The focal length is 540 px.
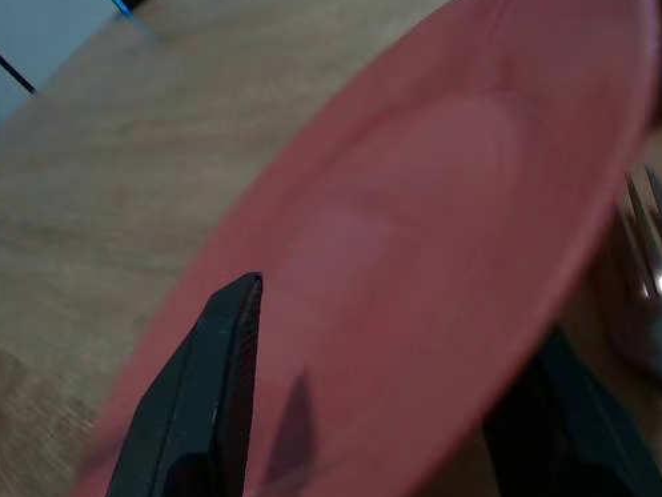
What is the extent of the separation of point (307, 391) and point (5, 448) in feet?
0.623

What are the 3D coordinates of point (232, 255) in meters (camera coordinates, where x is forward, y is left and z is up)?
(0.216, 0.040, -0.002)

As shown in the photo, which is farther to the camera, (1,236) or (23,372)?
(1,236)

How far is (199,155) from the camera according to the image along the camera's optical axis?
335mm

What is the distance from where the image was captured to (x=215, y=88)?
392 millimetres

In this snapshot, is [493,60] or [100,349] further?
[100,349]

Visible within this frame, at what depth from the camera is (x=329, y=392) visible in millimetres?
122

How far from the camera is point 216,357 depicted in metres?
0.079

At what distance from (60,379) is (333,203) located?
16.3cm

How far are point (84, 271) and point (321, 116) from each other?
0.580 feet

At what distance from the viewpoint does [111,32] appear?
0.698 m

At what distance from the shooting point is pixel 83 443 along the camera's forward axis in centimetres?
22.0

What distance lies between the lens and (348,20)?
346 mm

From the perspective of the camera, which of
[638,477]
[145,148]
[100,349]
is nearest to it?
[638,477]

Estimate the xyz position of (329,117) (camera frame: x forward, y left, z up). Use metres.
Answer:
(0.231, 0.001, 0.057)

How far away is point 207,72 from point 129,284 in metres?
0.217

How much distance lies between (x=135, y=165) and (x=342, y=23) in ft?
0.574

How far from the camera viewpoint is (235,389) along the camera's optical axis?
77mm

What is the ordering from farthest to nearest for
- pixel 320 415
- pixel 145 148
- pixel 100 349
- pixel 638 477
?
1. pixel 145 148
2. pixel 100 349
3. pixel 320 415
4. pixel 638 477

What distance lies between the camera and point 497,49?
0.493 ft

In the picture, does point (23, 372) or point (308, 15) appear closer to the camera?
point (23, 372)

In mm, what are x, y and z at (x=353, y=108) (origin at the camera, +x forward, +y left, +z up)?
(222, -9, 58)
